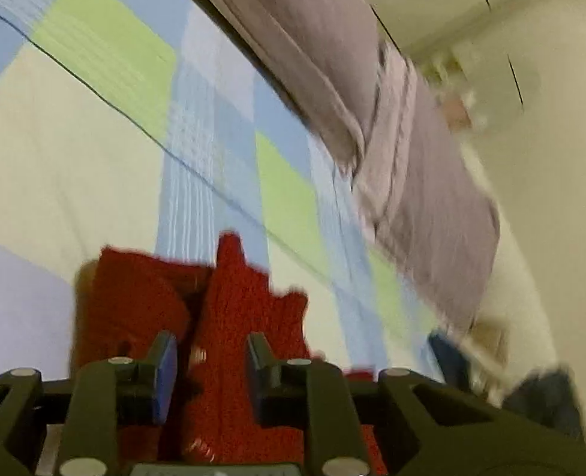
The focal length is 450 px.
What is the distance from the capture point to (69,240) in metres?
0.227

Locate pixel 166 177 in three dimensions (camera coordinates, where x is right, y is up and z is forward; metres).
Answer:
(-0.102, 0.050, 0.354)

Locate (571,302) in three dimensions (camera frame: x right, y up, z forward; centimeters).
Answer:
(97.7, -21.8, 132.6)

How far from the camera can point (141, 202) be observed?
1.016 ft

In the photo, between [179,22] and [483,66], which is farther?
[483,66]

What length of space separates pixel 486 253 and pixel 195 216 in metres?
1.163

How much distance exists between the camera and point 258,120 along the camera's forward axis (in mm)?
596

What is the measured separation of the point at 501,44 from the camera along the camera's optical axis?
2156 millimetres

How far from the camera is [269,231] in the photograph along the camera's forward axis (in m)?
0.499

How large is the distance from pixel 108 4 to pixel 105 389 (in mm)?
406

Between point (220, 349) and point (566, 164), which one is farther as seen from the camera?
point (566, 164)

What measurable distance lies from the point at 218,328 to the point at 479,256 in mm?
1172

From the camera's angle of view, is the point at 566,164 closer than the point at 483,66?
Yes

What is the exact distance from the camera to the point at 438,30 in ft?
7.239

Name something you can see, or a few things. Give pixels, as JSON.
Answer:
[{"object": "red knit garment", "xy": [242, 307]}]

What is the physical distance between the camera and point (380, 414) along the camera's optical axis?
91 millimetres

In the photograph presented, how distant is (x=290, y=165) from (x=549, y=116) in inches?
67.33

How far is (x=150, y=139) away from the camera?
1.153 ft
